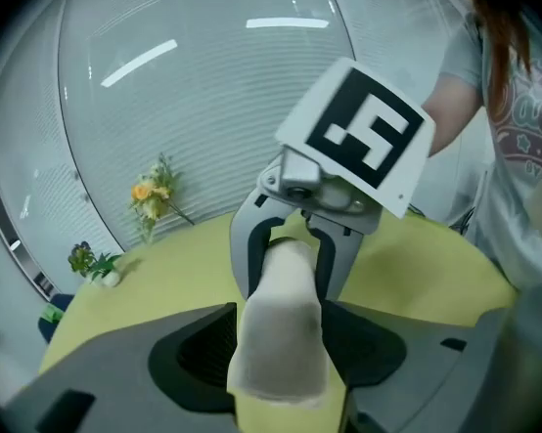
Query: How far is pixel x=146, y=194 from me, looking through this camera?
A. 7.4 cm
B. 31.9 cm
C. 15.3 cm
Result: B
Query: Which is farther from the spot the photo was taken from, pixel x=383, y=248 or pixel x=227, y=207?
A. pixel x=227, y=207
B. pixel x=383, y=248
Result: A
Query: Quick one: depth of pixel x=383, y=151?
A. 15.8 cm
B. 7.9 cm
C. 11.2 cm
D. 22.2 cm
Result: B
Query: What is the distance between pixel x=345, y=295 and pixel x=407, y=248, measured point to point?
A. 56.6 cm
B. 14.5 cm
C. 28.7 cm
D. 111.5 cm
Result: B
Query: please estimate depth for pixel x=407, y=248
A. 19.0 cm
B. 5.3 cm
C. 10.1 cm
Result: A
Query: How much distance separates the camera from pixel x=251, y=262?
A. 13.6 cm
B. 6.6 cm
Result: A
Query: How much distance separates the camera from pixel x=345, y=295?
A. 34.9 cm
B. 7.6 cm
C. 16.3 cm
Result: C
